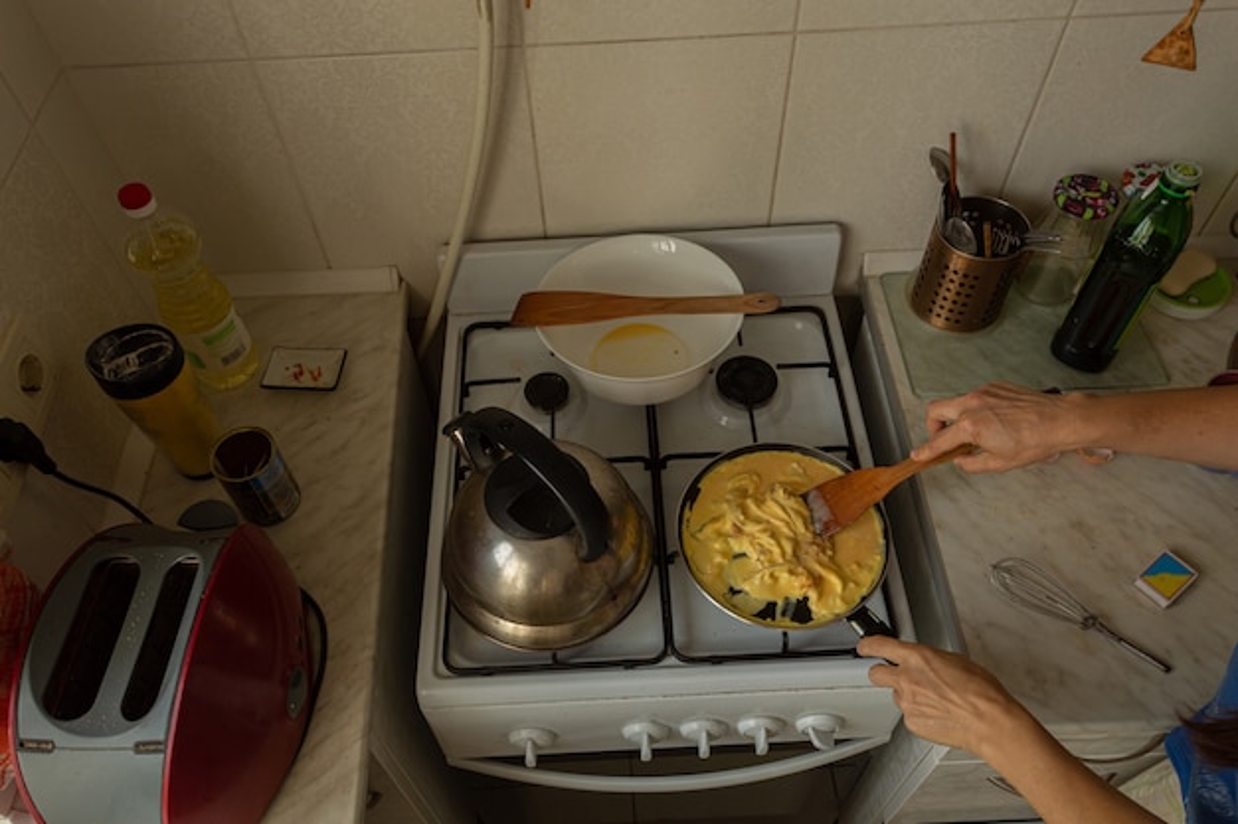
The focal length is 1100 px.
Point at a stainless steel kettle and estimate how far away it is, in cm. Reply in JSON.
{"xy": [540, 536], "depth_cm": 103.3}
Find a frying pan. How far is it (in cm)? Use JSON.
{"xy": [790, 603], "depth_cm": 111.8}
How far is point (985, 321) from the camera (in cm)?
131.4
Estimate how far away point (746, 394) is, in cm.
128.0
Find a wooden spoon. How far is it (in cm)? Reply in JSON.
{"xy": [629, 307], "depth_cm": 128.5}
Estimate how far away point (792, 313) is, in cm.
139.2
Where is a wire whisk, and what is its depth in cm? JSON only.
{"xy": [1057, 601], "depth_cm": 111.2}
